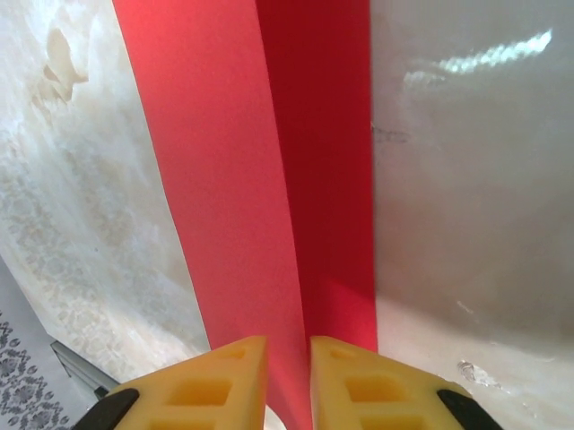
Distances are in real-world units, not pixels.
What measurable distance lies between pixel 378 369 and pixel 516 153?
50mm

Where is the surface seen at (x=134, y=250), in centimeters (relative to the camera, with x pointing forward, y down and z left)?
(20.2, 1.8, 8.7)

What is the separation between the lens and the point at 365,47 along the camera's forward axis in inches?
2.95

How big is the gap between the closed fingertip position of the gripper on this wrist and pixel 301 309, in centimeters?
1.5

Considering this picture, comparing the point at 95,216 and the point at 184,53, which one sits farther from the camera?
the point at 95,216

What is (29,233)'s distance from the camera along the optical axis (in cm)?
35.2

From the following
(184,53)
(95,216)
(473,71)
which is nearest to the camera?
(473,71)

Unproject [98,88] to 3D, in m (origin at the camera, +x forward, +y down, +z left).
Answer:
(0.152, -0.057, 0.082)

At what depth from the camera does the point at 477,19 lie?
63 millimetres

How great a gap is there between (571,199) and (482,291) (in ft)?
0.094

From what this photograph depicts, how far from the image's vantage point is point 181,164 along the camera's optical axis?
11.3cm

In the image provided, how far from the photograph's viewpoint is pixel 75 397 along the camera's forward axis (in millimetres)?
648

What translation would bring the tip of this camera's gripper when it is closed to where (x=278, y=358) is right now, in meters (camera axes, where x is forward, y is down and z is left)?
(0.012, 0.007, 0.003)

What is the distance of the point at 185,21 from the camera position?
81 mm

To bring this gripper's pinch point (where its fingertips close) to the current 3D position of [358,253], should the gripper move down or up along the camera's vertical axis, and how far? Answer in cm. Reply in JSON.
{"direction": "up", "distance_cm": 2.6}

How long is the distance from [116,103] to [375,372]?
14.4 cm

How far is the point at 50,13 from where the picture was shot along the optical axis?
0.150 metres

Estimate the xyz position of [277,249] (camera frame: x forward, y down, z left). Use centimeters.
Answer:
(8.7, 0.7, 0.2)

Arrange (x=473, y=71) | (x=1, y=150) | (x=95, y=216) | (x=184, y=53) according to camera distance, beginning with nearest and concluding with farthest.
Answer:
(x=473, y=71) < (x=184, y=53) < (x=95, y=216) < (x=1, y=150)

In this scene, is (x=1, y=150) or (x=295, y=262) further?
(x=1, y=150)

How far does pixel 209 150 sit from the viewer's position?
0.312 feet

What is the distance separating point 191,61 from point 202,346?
0.162 metres

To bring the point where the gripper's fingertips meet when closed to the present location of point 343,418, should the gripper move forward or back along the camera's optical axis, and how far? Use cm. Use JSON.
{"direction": "back", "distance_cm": 3.8}

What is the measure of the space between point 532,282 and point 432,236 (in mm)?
22

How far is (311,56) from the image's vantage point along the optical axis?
0.226 feet

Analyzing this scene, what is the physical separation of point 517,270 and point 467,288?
0.041 feet
